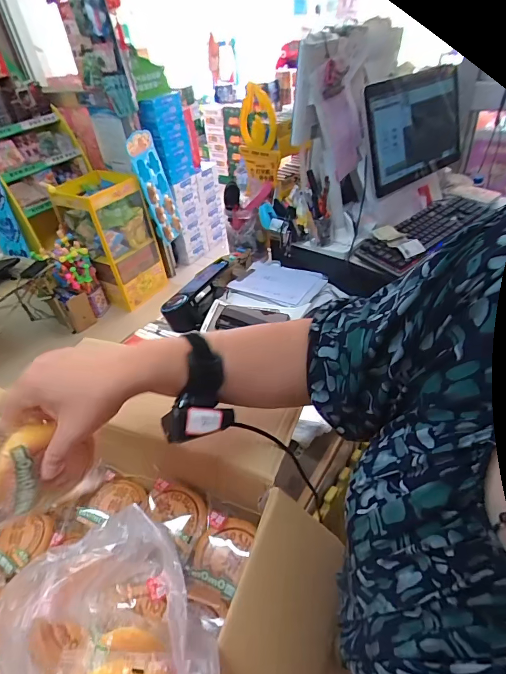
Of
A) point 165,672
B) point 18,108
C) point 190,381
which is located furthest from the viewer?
point 18,108

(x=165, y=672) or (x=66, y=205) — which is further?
(x=66, y=205)

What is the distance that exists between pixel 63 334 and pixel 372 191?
7.144 ft

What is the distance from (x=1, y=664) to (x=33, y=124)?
2.80 meters

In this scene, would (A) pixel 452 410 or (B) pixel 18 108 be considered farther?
(B) pixel 18 108

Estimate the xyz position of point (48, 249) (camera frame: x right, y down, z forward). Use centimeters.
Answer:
(-127.7, -54.6, 243.3)

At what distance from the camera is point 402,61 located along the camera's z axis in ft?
3.65

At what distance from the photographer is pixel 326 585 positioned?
42.5 centimetres

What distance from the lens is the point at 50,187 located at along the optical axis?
2389 millimetres

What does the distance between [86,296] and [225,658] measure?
2.44m

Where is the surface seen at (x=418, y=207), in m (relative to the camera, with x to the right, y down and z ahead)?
(0.463, -0.363, 1.093)

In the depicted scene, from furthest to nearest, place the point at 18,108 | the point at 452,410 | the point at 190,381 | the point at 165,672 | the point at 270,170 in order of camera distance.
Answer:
1. the point at 18,108
2. the point at 270,170
3. the point at 190,381
4. the point at 165,672
5. the point at 452,410

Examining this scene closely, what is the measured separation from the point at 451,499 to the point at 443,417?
0.172ft

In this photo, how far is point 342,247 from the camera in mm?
1034

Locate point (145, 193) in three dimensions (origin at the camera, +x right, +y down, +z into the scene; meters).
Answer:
(-0.710, -0.950, 2.588)

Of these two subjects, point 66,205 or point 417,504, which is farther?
point 66,205

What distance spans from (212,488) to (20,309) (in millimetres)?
2123

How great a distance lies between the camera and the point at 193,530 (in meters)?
0.51

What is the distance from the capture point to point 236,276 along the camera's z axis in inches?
44.15

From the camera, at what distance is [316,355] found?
1.329 feet

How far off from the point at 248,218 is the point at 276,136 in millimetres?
247

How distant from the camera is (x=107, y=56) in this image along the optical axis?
2.03 metres

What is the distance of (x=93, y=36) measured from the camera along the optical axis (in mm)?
1985
